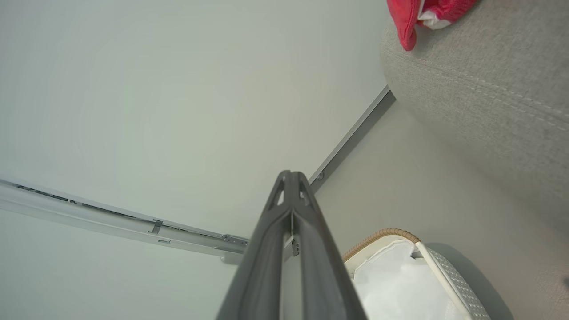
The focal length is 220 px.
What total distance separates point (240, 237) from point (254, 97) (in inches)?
23.59

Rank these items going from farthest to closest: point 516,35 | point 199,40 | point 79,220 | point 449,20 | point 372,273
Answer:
point 79,220 > point 199,40 > point 372,273 > point 449,20 > point 516,35

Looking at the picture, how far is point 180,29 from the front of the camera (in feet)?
1.58

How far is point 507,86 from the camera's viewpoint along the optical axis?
155 mm

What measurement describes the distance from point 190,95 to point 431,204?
0.64 meters

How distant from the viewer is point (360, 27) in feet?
1.76

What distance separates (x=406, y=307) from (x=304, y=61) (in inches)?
22.98

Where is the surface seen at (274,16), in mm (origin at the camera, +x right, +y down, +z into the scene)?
(-24, -333, 499)

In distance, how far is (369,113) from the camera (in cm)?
67.8

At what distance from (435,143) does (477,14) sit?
40.7cm

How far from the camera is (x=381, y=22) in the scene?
0.54 meters

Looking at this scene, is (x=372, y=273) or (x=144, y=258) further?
(x=144, y=258)

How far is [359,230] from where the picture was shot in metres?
0.62

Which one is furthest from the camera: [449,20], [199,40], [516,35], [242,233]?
[242,233]

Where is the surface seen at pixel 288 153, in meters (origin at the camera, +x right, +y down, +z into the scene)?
(0.014, -0.020, 0.721)

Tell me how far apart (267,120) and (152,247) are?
53.1 cm

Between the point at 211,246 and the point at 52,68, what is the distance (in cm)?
69.5

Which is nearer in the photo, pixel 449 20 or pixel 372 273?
pixel 449 20

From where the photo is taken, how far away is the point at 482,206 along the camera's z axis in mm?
397

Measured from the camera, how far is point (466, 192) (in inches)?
16.87

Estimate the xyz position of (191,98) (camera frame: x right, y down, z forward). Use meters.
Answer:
(-0.245, -0.161, 0.573)

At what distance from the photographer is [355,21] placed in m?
0.53

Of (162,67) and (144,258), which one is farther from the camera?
(144,258)
